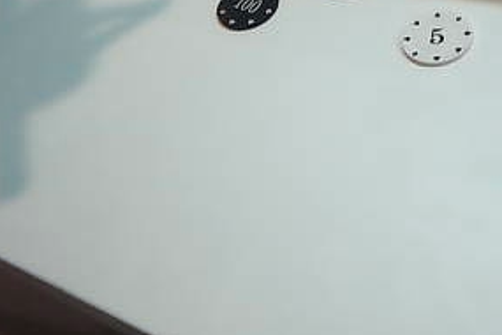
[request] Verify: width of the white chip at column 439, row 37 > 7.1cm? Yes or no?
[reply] No
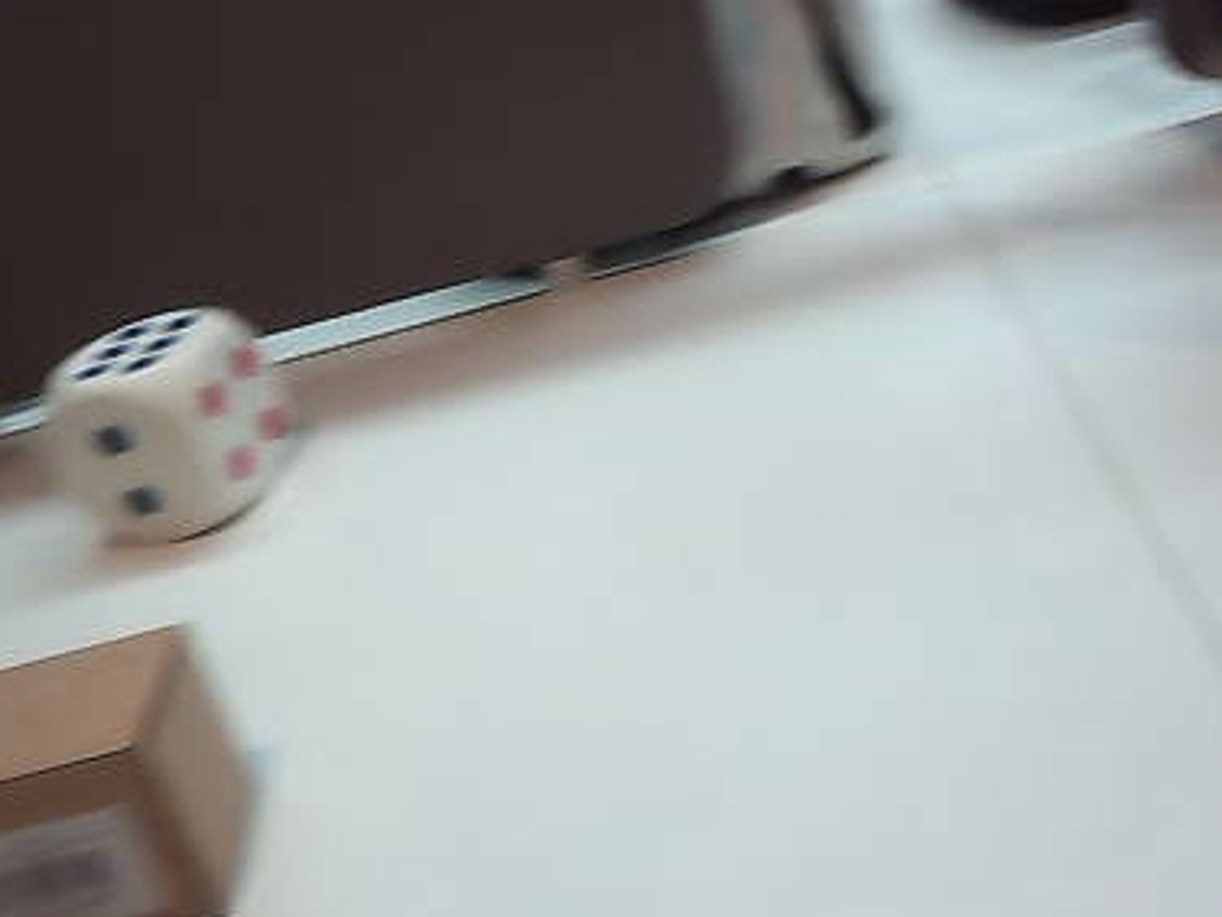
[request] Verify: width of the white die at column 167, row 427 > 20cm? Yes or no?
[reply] No
